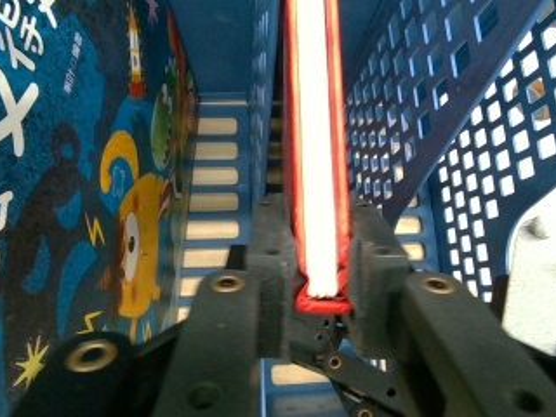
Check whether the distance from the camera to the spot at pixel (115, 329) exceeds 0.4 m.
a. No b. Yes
a
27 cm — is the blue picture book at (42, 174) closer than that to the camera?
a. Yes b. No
a
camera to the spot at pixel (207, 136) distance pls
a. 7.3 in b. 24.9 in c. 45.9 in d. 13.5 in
d
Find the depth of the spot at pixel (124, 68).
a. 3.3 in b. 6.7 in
b
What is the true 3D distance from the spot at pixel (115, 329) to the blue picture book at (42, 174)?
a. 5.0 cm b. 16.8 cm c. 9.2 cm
c
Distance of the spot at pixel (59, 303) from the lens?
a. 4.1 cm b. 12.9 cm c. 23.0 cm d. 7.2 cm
b
